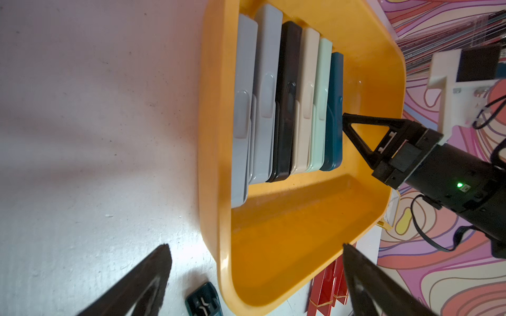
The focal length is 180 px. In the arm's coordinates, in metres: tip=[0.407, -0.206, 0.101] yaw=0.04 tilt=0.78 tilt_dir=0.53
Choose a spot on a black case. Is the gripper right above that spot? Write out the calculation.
Black case: at (287, 95)
Going straight down, the gripper lands at: (192, 205)
Gap right in the image ≈ 0.081 m
Gap up in the image ≈ 0.092 m
Image right, in the arm's axes = (cos(yaw), sin(yaw)) = (cos(0.04), sin(0.04)) = (0.999, 0.040)
Image up, in the arm's axes = (-sin(yaw), cos(yaw)) = (-0.040, 0.999)
Move = gap right × image right + gap up × image up = 0.081 × (0.999, 0.040) + 0.092 × (-0.040, 0.999) = (0.077, 0.095) m
Goal = tip + move = (0.407, -0.206) + (0.077, 0.095) = (0.484, -0.111) m
Length of the move = √(0.077² + 0.095²) = 0.122 m
Lined up (within 0.02 m)? 0.122 ≥ 0.02, so no
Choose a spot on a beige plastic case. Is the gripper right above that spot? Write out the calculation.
Beige plastic case: at (306, 95)
Going straight down, the gripper lands at: (192, 205)
Gap right in the image ≈ 0.110 m
Gap up in the image ≈ 0.095 m
Image right, in the arm's axes = (cos(yaw), sin(yaw)) = (cos(0.04), sin(0.04)) = (0.999, 0.040)
Image up, in the arm's axes = (-sin(yaw), cos(yaw)) = (-0.040, 0.999)
Move = gap right × image right + gap up × image up = 0.110 × (0.999, 0.040) + 0.095 × (-0.040, 0.999) = (0.106, 0.099) m
Goal = tip + move = (0.407, -0.206) + (0.106, 0.099) = (0.513, -0.107) m
Length of the move = √(0.106² + 0.099²) = 0.145 m
Lined up (within 0.02 m)? 0.145 ≥ 0.02, so no
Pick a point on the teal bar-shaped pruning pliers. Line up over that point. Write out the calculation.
Teal bar-shaped pruning pliers: at (334, 109)
Going straight down, the gripper lands at: (192, 205)
Gap right in the image ≈ 0.164 m
Gap up in the image ≈ 0.085 m
Image right, in the arm's axes = (cos(yaw), sin(yaw)) = (cos(0.04), sin(0.04)) = (0.999, 0.040)
Image up, in the arm's axes = (-sin(yaw), cos(yaw)) = (-0.040, 0.999)
Move = gap right × image right + gap up × image up = 0.164 × (0.999, 0.040) + 0.085 × (-0.040, 0.999) = (0.160, 0.091) m
Goal = tip + move = (0.407, -0.206) + (0.160, 0.091) = (0.567, -0.115) m
Length of the move = √(0.160² + 0.091²) = 0.184 m
Lined up already (within 0.02 m)? 0.184 ≥ 0.02, so no
